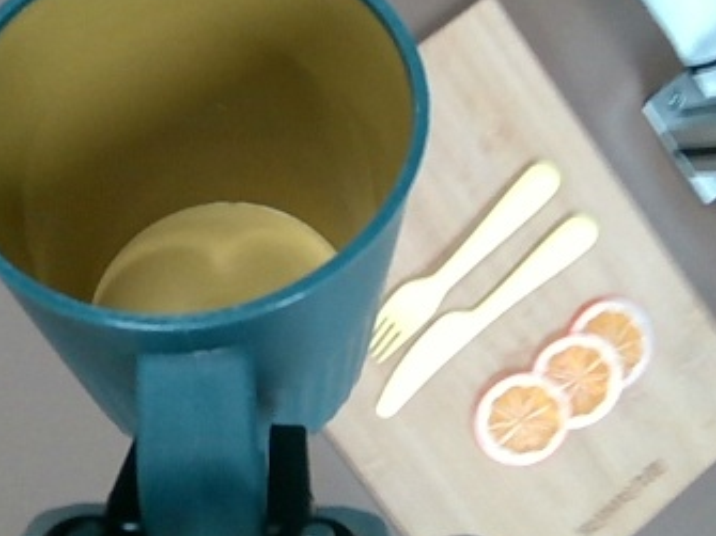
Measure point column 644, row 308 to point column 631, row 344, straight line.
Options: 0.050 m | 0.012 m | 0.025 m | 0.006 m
0.025 m
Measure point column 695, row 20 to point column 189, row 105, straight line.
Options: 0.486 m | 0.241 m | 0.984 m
0.486 m
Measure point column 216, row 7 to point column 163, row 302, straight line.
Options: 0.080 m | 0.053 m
0.080 m
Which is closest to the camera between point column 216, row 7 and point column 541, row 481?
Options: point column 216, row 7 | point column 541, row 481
point column 216, row 7
